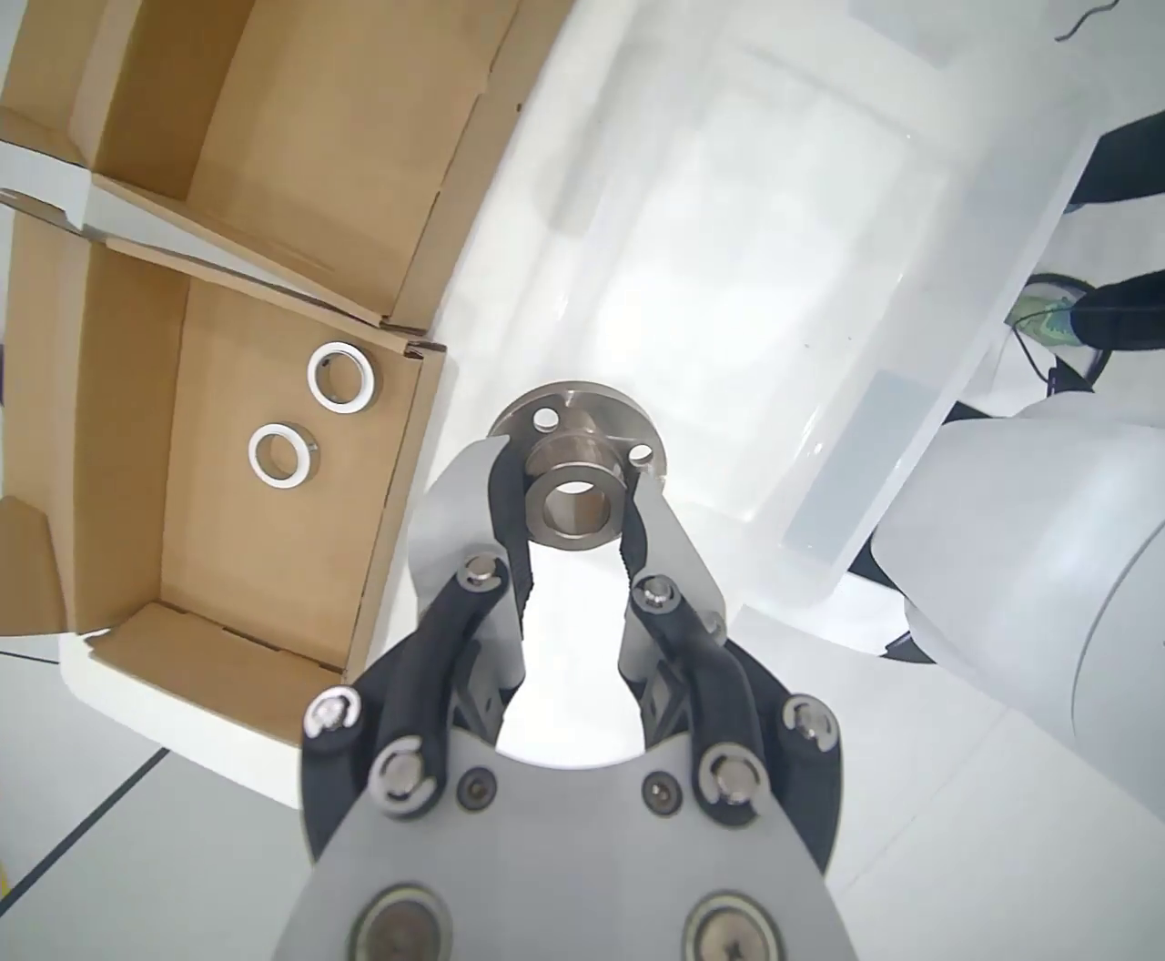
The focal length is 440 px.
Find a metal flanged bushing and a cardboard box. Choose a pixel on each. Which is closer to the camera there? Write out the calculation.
Metal flanged bushing: pixel (580, 439), depth: about 11.8 cm
Cardboard box: pixel (237, 595), depth: about 37.4 cm
Comparison: 11.8 < 37.4
Closer to the camera: metal flanged bushing
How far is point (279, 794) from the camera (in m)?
0.421
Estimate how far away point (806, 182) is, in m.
0.265
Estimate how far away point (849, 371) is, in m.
0.292
